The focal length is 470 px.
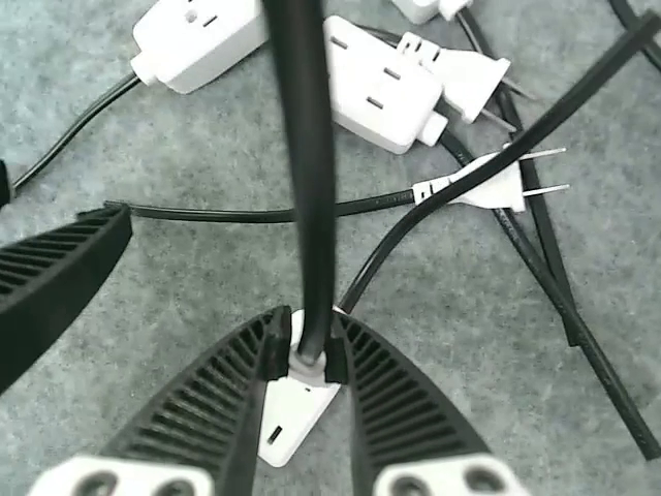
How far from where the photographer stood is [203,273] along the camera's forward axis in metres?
0.187

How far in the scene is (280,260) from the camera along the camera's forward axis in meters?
0.184

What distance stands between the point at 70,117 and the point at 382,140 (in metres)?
0.134

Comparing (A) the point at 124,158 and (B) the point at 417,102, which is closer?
(B) the point at 417,102

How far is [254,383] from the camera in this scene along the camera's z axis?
10.0cm

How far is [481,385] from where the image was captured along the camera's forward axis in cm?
17.0

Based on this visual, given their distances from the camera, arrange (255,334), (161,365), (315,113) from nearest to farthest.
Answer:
(315,113) → (255,334) → (161,365)

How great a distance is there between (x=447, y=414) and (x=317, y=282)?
0.120 feet

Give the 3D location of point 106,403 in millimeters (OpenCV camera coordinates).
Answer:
(-88, 65, 189)

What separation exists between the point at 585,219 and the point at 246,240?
126 millimetres

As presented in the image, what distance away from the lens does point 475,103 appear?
16.5 centimetres

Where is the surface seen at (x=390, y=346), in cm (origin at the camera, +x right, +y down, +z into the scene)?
(1.5, 2.5, 11.1)

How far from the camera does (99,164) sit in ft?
0.649

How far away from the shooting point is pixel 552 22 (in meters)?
0.177

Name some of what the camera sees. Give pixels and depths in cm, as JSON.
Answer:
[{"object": "white outlet block", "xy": [294, 408], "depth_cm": 16.3}, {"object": "small white plug", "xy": [308, 360], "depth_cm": 12.4}, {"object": "loose two-prong plug", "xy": [496, 181], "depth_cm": 16.2}]

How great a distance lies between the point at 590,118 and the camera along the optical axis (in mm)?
172

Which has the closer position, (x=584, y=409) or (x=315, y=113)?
(x=315, y=113)

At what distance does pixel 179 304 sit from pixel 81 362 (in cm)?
4.7
